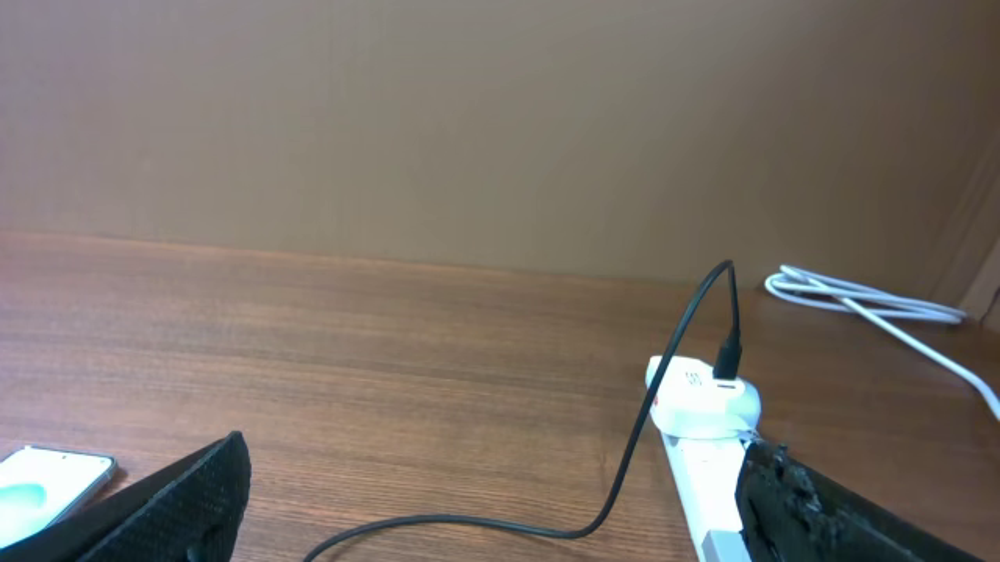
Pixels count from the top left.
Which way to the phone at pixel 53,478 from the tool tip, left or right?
Left
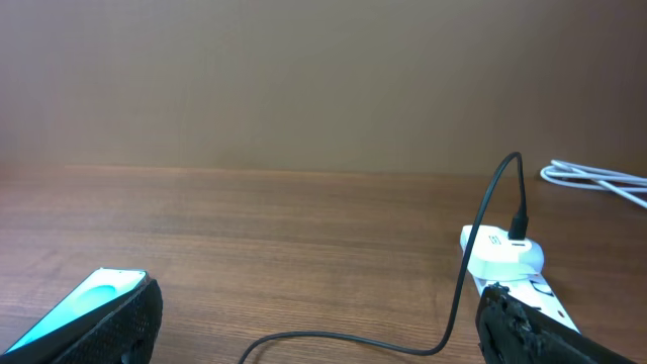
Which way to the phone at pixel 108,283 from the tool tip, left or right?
Left
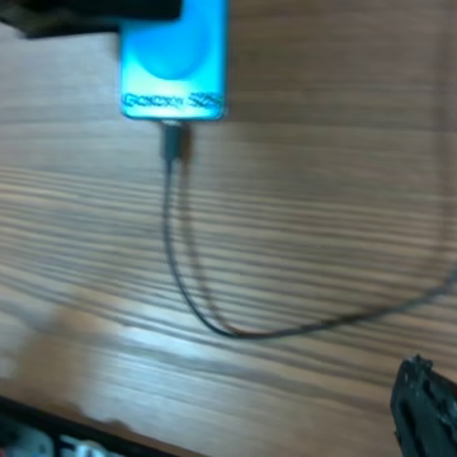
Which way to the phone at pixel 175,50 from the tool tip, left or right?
Left
